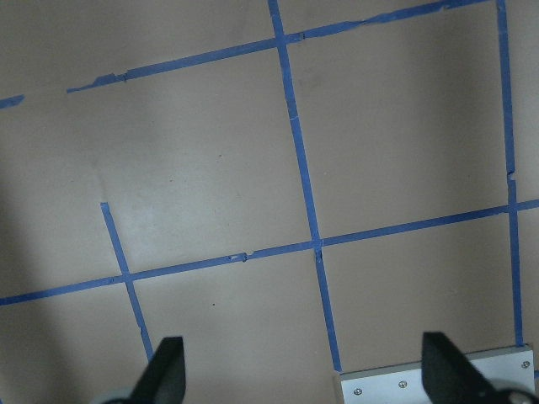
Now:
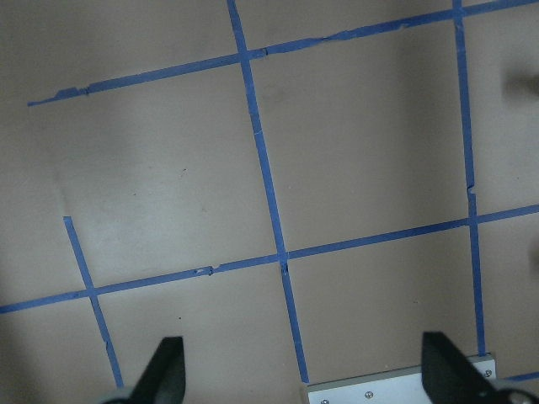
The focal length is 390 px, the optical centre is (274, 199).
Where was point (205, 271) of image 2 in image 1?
[239, 258]
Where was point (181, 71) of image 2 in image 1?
[218, 56]
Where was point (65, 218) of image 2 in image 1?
[102, 204]
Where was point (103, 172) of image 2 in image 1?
[139, 159]
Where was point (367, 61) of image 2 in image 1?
[406, 44]
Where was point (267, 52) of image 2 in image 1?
[304, 36]
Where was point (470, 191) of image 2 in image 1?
[510, 177]
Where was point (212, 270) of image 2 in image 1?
[246, 257]
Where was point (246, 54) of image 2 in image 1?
[283, 38]
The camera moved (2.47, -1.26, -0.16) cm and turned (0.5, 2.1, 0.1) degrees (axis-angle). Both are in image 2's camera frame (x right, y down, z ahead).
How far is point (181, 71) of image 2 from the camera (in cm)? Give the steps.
Same point in image 1: (218, 56)
Lens distortion: small
Corrected for the turn = (218, 56) rotated by (-0.5, -2.1, -0.1) degrees = (203, 59)
Shift in x = 203 - 181 = 22 px
Pixels from centre = 203 - 274 = -71 px
Depth = (focal length * move right - pixels from centre * move ahead) / shift = (390 * 2.47 - (-71) * (-0.16)) / 22 = (963.3 - 11.36) / 22 = 951.94 / 22 = 43.3 cm
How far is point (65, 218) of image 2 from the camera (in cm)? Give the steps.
Same point in image 1: (102, 204)
Lens distortion: small
Corrected for the turn = (102, 204) rotated by (-0.5, -2.1, -0.1) degrees = (85, 208)
Shift in x = 85 - 65 = 20 px
Pixels from centre = 85 - 274 = -189 px
Depth = (focal length * move right - pixels from centre * move ahead) / shift = (390 * 2.47 - (-189) * (-0.16)) / 20 = (963.3 - 30.24) / 20 = 933.06 / 20 = 46.7 cm
